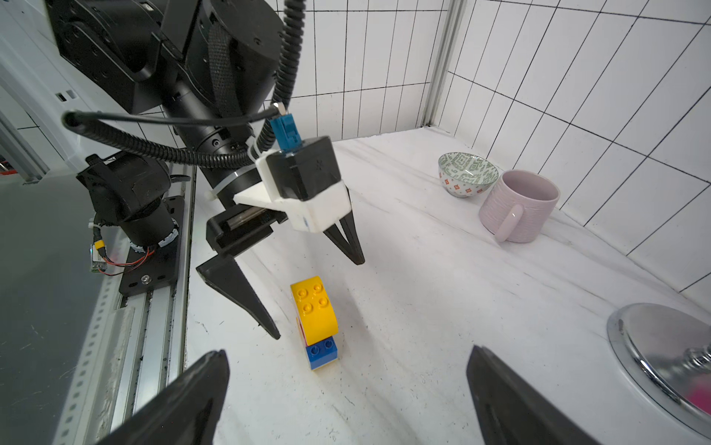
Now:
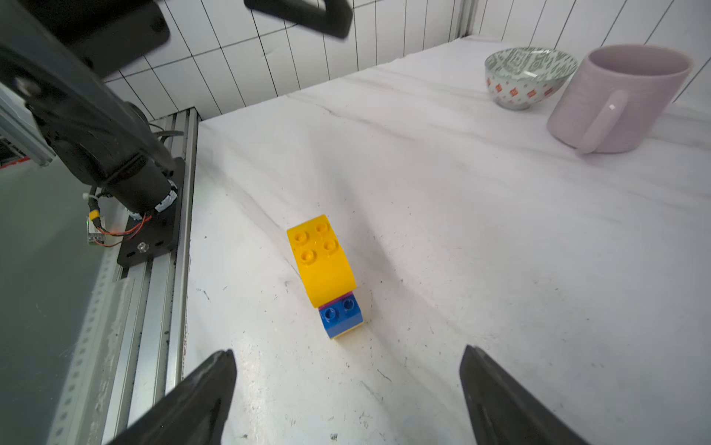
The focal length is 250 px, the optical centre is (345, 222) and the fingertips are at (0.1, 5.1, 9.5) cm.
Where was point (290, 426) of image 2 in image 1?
[275, 440]
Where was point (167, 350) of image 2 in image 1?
[165, 375]
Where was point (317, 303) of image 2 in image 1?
[309, 343]
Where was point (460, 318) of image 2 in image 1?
[407, 359]
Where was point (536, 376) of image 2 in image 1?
[453, 403]
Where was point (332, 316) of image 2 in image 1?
[316, 352]
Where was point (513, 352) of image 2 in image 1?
[441, 385]
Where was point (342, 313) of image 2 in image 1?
[323, 351]
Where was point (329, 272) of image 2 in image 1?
[320, 321]
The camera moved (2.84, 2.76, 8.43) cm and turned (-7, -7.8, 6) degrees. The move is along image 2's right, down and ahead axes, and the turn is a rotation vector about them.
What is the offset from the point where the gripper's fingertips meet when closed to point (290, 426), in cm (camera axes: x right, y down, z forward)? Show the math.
In image 1: (275, 440)
Lens distortion: small
Without the rotation = (275, 440) rotated by (7, 7.8, -6) degrees = (334, 391)
Disparity in x = 334 - 290 = 44 px
Pixels from centre = 334 - 345 = -11 px
Depth = (focal length * move right - pixels from centre * move ahead) / disparity = (250 * 2.84 - (-11) * 8.43) / 44 = (710 - (-92.73)) / 44 = 802.73 / 44 = 18.2 cm
Right of the camera ~ -4.0 cm
Down from the camera ~ 13.9 cm
Offset = (right, down, depth) - fingertips = (-4.0, 13.9, 18.2) - (0.1, 5.1, 9.5) = (-4.1, 8.8, 8.7) cm
Between the fingers? no
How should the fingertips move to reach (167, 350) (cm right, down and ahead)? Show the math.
In image 1: (165, 375)
Lens distortion: small
Without the rotation = (165, 375) rotated by (7, 7.8, -6) degrees = (234, 340)
Disparity in x = 234 - 167 = 67 px
Pixels from centre = 234 - 345 = -111 px
Depth = (focal length * move right - pixels from centre * move ahead) / disparity = (250 * 2.84 - (-111) * 8.43) / 67 = (710 - (-935.73)) / 67 = 1645.73 / 67 = 24.6 cm
Right of the camera ~ -17.5 cm
Down from the camera ~ 11.8 cm
Offset = (right, down, depth) - fingertips = (-17.5, 11.8, 24.6) - (0.1, 5.1, 9.5) = (-17.6, 6.7, 15.1) cm
Between the fingers? no
